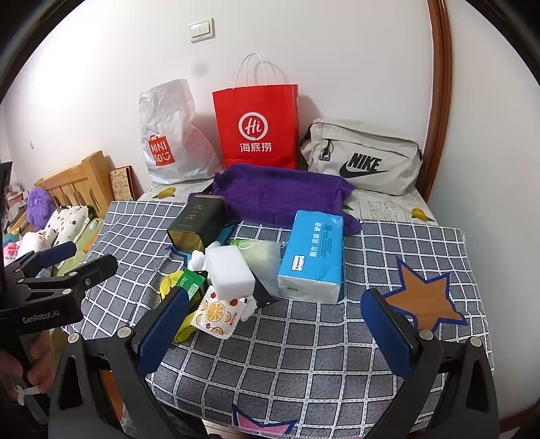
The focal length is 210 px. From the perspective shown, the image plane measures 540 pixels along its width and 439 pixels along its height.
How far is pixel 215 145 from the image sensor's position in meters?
0.68

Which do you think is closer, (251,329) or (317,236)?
(251,329)

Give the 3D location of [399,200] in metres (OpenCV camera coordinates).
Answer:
(0.357, -0.083, 0.516)

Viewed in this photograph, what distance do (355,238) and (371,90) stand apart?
0.51 meters

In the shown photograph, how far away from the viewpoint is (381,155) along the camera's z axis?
1.624 ft

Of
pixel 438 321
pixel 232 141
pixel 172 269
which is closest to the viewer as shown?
pixel 438 321

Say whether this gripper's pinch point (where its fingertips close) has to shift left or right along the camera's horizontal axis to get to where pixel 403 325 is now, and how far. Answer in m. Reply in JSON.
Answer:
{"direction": "right", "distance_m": 0.053}

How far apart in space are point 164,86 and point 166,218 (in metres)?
0.36

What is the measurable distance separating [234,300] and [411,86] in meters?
0.80

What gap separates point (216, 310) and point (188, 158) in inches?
18.57

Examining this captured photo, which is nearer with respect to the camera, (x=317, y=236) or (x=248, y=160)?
(x=317, y=236)

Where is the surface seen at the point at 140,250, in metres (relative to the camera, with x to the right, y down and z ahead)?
(-0.304, 0.047, 0.400)

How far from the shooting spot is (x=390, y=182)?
51.2 centimetres

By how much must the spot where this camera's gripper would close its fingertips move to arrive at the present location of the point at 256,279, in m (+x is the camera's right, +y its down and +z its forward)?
(-0.028, 0.038, 0.174)

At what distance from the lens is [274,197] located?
52.5 centimetres

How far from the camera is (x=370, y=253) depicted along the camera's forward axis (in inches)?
14.42

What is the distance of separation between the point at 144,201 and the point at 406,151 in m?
0.78

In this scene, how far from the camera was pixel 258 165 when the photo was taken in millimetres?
608

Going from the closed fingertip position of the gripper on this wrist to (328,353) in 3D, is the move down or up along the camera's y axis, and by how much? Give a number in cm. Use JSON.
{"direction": "down", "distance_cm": 12.3}

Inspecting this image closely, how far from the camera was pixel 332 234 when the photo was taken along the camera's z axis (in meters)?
0.33

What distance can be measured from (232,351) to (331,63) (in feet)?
2.50

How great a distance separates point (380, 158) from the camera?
496 millimetres

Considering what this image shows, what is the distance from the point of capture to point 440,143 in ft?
1.67

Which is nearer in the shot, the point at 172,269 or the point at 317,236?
the point at 317,236

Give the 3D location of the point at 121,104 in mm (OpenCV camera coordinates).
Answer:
(-674, -552, 600)

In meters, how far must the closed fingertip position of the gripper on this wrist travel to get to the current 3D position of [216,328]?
0.16

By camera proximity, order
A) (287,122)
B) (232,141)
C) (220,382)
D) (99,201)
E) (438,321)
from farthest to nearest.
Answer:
(99,201)
(232,141)
(287,122)
(438,321)
(220,382)
